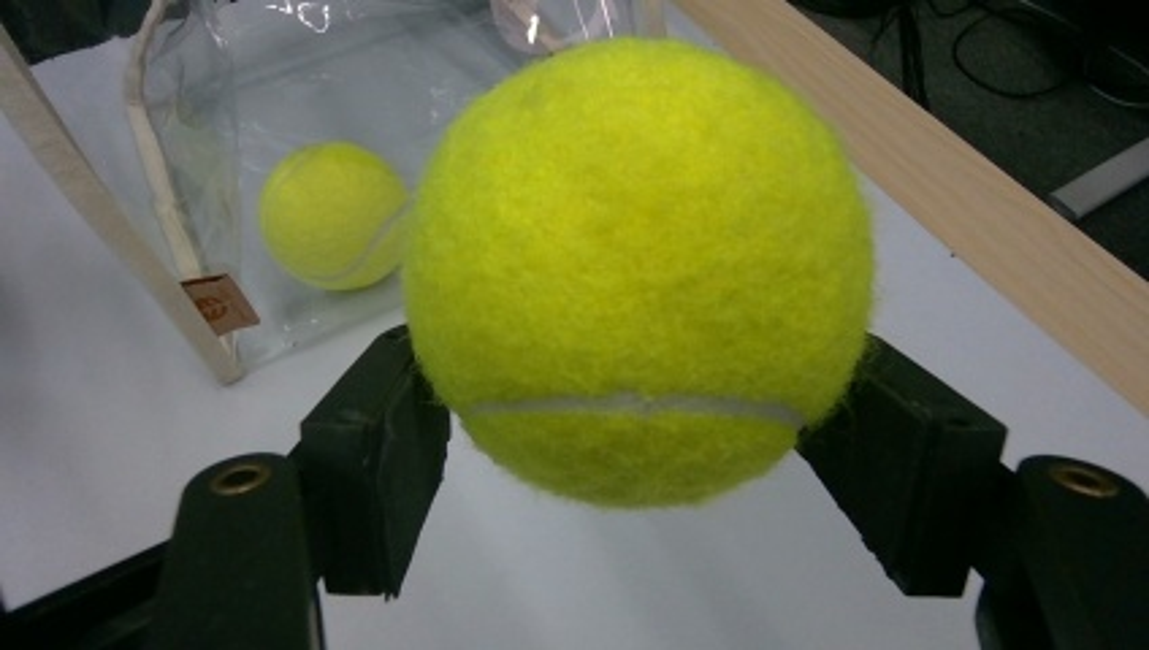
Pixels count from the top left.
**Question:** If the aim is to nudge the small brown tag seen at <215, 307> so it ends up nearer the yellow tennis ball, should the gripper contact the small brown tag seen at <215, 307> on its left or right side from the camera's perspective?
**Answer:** left

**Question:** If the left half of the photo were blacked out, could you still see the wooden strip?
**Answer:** yes

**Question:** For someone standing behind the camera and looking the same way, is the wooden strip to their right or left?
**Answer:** right

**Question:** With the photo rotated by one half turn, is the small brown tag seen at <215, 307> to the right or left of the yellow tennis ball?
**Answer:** right

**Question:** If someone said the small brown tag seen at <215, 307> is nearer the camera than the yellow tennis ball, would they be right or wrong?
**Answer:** wrong

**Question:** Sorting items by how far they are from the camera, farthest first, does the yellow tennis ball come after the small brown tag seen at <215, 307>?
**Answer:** yes

